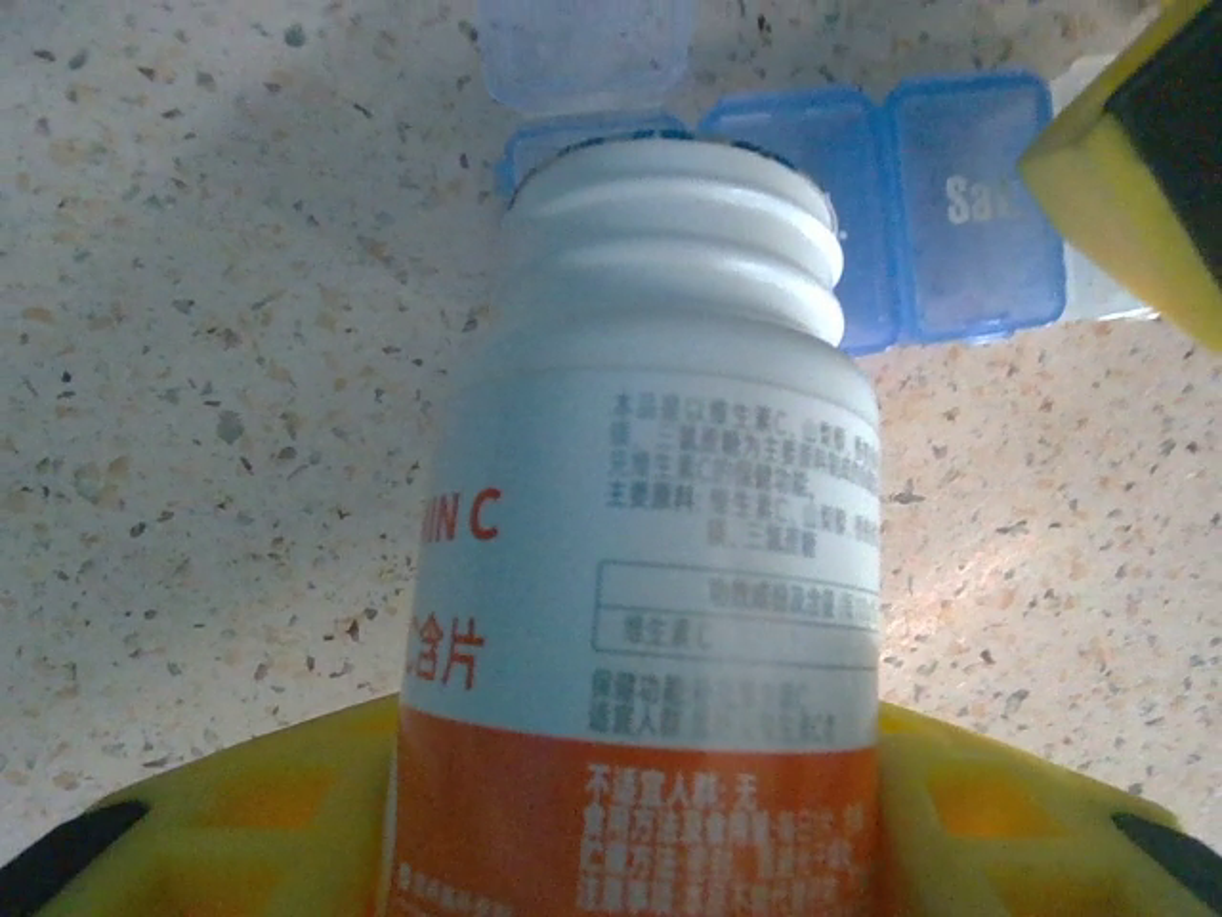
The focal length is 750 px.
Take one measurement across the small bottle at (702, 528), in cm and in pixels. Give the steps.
True span ~ 3.9 cm
Edges: (422, 526), (876, 530)
Apparent span = sqrt((876 - 422)**2 + (530 - 526)**2) = 454 px
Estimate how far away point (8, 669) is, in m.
0.12
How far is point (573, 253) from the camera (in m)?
0.06
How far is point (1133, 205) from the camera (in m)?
0.08
